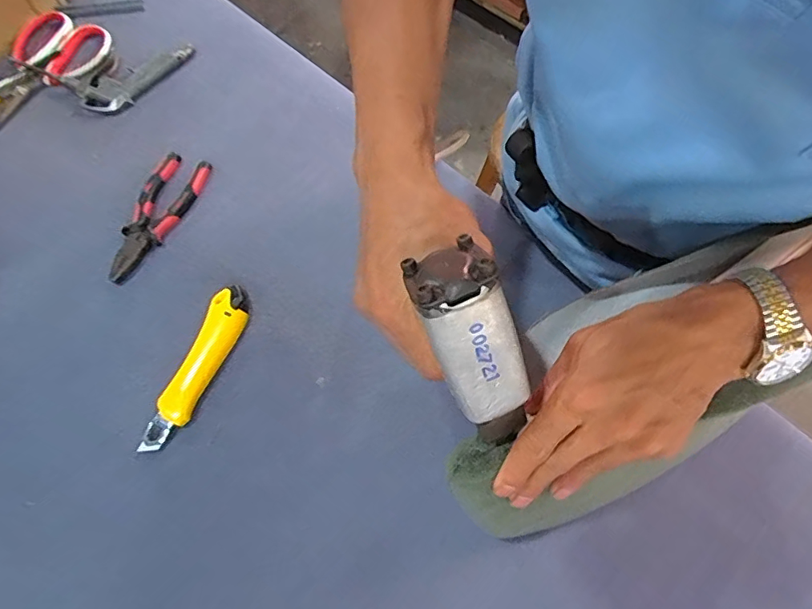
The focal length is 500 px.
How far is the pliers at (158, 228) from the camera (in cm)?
53.1
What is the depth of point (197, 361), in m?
0.468
